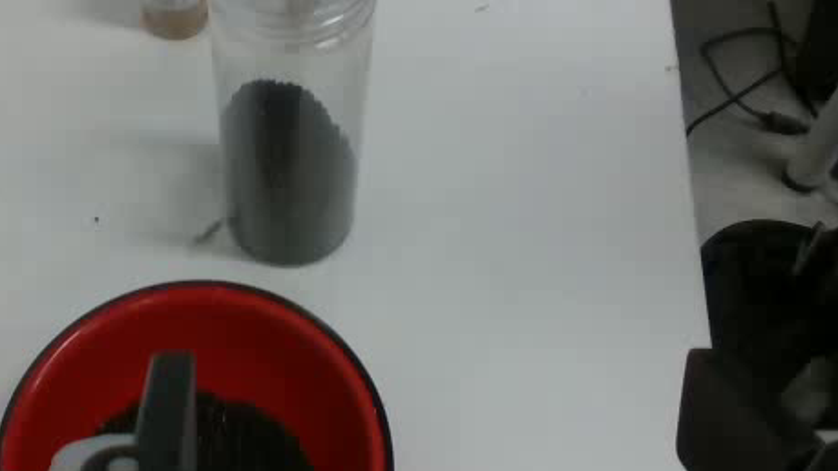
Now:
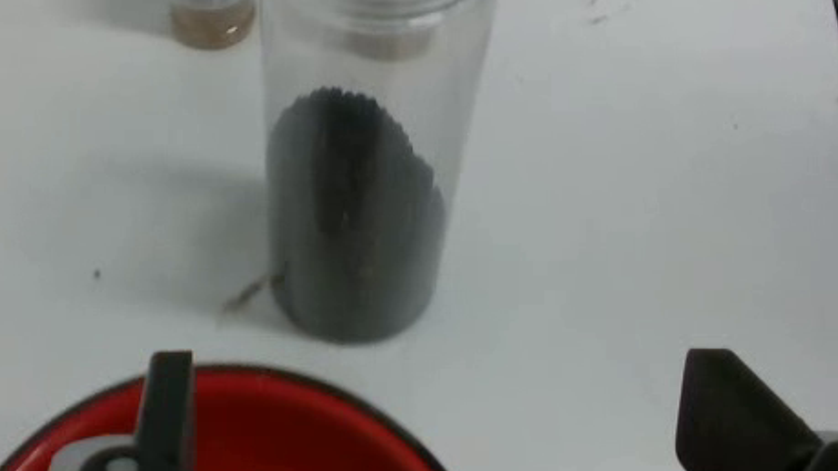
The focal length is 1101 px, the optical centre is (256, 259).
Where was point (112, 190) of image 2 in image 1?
[103, 155]
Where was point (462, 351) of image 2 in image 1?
[373, 269]
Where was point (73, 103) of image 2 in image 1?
[69, 85]
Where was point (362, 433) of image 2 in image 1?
[294, 326]
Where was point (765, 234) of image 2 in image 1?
[600, 175]
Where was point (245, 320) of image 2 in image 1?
[210, 250]
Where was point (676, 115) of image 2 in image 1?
[538, 84]
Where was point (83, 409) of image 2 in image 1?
[96, 316]
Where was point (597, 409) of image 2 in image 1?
[470, 308]
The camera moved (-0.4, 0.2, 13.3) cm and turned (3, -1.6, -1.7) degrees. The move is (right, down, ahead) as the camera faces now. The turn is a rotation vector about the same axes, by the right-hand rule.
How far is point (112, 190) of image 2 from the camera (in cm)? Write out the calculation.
In image 1: (103, 155)
Lens distortion: small
Without the rotation = (103, 155) rotated by (-3, 1.6, 1.7) degrees = (137, 209)
Disparity in x = 137 - 112 = 25 px
Pixels from centre = 137 - 256 = -119 px
Depth = (focal length × move right - pixels from centre × move ahead) / disparity = (1101 × (-0.4) - (-119) × 13.3) / 25 = (-440.4 - (-1582.7)) / 25 = 1142.3 / 25 = 45.7 cm
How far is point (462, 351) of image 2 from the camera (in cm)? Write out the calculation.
In image 1: (373, 269)
Lens distortion: small
Without the rotation = (373, 269) rotated by (-3, 1.6, 1.7) degrees = (403, 331)
Disparity in x = 403 - 462 = -59 px
Pixels from centre = 403 - 256 = 147 px
Depth = (focal length × move right - pixels from centre × move ahead) / disparity = (1101 × (-0.4) - 147 × 13.3) / (-59) = (-440.4 - 1955.1) / (-59) = -2395.5 / (-59) = 40.6 cm
